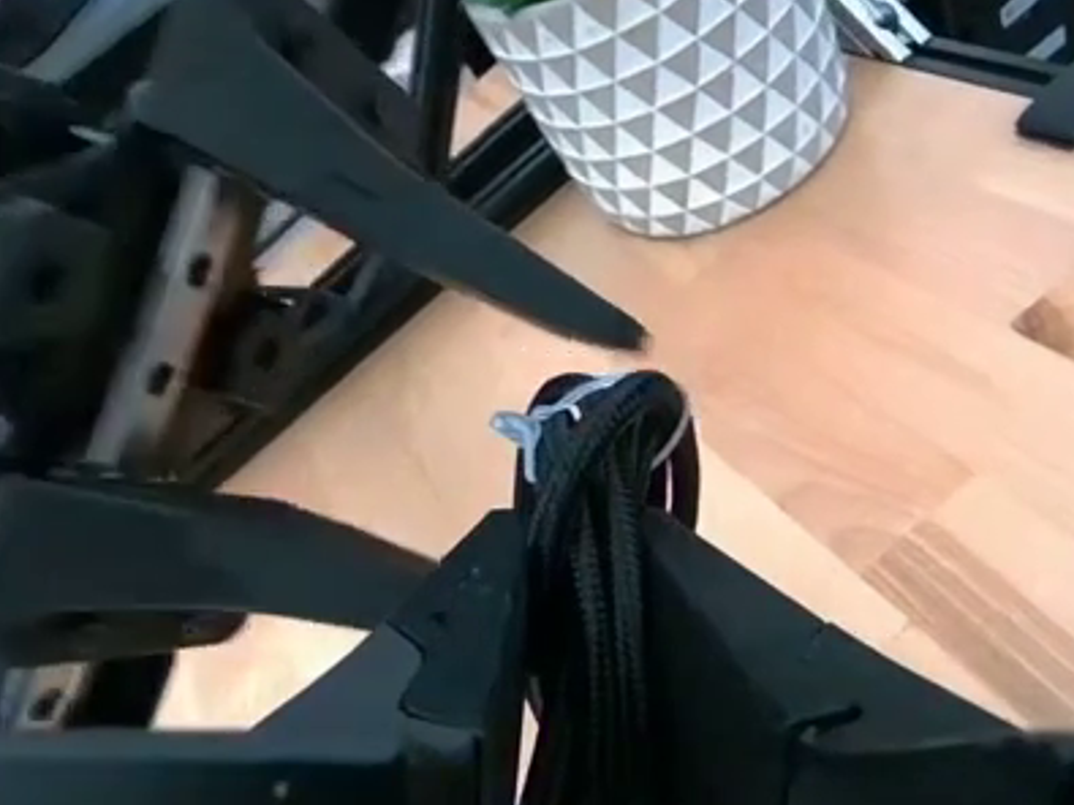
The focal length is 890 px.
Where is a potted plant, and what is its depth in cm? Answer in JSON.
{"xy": [651, 14], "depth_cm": 32.5}
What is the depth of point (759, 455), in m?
0.316
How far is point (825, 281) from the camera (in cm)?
34.8
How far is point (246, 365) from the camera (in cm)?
15.6
